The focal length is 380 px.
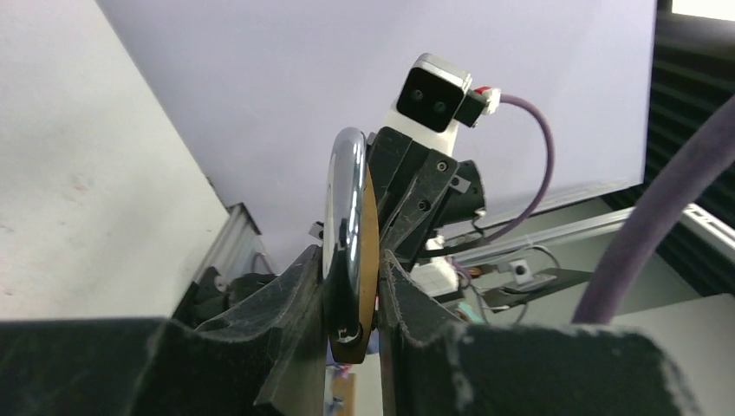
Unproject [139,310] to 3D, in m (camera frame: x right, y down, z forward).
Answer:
(-0.307, 0.133, 0.504)

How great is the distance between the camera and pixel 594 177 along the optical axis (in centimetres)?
90.3

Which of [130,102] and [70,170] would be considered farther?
[130,102]

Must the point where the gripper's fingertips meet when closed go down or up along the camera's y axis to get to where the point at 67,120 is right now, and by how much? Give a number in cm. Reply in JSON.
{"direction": "up", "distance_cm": 13.5}

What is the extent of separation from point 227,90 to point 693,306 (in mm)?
3121

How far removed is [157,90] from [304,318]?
781 mm

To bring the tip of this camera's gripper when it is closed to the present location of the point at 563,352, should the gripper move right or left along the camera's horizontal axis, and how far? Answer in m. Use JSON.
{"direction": "right", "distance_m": 0.022}

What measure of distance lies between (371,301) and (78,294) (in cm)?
48.3

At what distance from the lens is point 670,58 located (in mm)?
2365

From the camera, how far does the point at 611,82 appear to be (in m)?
0.775

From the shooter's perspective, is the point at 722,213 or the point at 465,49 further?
the point at 722,213

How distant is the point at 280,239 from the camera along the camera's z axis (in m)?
0.916

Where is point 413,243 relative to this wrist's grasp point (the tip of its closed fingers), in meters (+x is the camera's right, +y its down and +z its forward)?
(0.038, 0.004, 0.107)

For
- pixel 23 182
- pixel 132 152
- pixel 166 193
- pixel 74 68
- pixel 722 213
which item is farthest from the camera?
pixel 722 213

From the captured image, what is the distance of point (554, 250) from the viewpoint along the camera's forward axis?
34.69 inches

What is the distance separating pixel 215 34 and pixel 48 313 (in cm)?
50.8

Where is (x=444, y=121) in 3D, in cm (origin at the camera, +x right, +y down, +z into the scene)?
(5.7, -6.5, 27.0)

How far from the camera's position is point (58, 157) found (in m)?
0.452

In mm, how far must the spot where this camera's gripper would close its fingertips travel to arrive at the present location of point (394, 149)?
120

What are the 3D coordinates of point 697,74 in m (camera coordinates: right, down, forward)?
(1.975, -0.824, 2.207)

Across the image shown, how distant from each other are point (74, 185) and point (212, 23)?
367 millimetres

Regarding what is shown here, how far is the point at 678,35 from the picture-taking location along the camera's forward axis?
2.303 metres

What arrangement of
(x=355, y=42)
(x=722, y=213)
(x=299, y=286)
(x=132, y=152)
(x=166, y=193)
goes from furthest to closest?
(x=722, y=213) > (x=355, y=42) > (x=166, y=193) > (x=132, y=152) > (x=299, y=286)

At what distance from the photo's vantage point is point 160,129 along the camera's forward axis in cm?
65.6

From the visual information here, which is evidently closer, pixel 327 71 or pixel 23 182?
pixel 23 182

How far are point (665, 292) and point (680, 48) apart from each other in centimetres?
164.6

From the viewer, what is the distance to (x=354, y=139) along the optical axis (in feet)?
0.380
